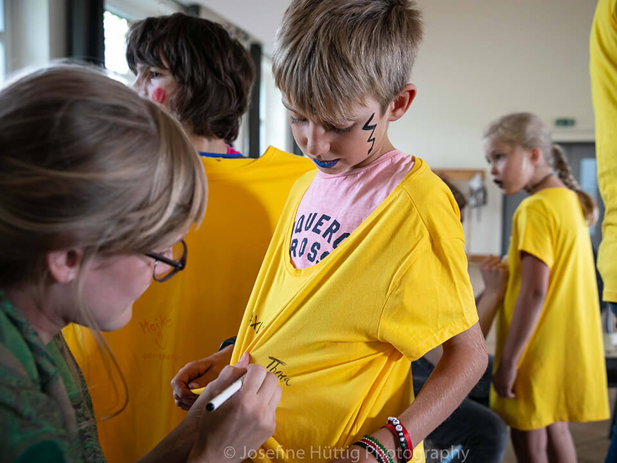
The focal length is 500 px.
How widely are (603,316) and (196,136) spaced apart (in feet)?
10.6

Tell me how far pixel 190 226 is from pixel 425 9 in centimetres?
54

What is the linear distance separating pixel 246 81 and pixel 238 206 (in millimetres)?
389

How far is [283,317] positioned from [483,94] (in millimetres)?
7283

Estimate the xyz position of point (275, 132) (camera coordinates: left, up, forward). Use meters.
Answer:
(0.39, 1.17, 5.88)

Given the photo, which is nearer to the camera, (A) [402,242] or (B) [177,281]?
(A) [402,242]

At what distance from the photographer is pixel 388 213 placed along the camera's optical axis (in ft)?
2.41

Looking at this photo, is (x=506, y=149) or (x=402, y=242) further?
(x=506, y=149)

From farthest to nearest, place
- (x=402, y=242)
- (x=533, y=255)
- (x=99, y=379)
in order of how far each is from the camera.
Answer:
(x=533, y=255)
(x=99, y=379)
(x=402, y=242)

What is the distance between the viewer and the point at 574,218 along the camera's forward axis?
195 cm

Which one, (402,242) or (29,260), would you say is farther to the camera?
(402,242)

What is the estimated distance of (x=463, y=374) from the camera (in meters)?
0.74

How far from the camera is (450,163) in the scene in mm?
7875

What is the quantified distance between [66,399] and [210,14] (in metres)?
3.85

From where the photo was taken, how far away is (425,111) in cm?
741

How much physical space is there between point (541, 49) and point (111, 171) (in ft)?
23.6

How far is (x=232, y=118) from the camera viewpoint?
131cm

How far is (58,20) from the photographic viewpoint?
2717 mm

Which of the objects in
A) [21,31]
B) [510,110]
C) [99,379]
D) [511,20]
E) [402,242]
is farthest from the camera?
[510,110]

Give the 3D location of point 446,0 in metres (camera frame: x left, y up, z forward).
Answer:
(-0.52, 0.86, 1.87)

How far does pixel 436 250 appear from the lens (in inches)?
27.8

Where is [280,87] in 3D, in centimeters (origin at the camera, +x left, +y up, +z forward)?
(5, 23, 81)

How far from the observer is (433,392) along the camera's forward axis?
74cm
